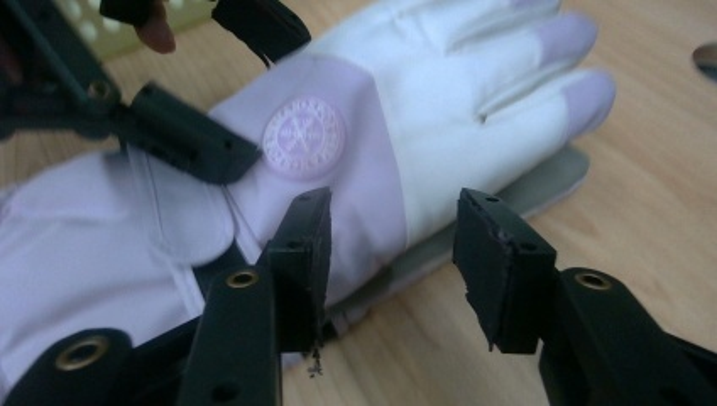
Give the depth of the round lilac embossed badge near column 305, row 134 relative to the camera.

4.9 in, roughly.

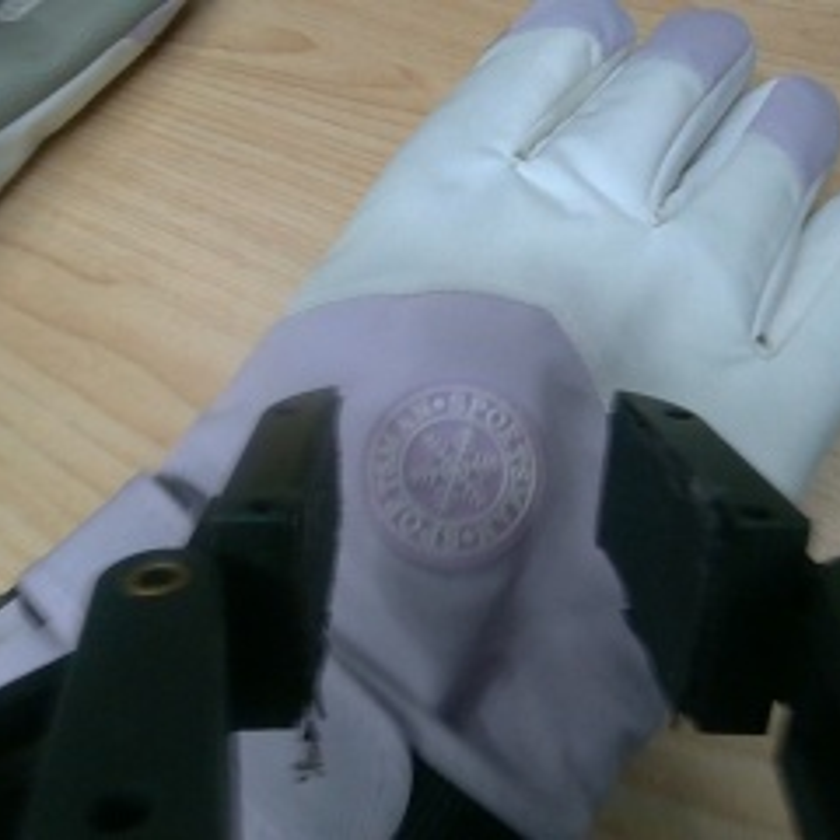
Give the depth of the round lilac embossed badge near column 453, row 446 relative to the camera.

4.2 in, roughly.

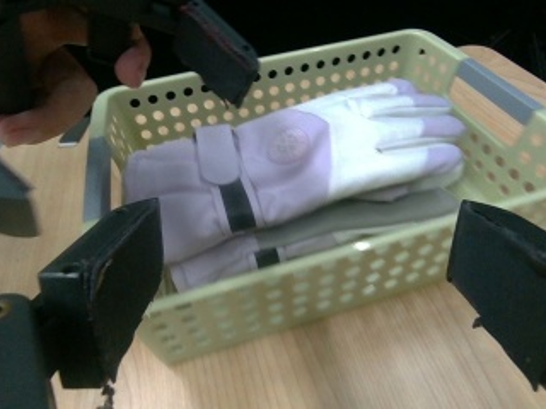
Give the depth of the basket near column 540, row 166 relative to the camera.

9.7 in, roughly.

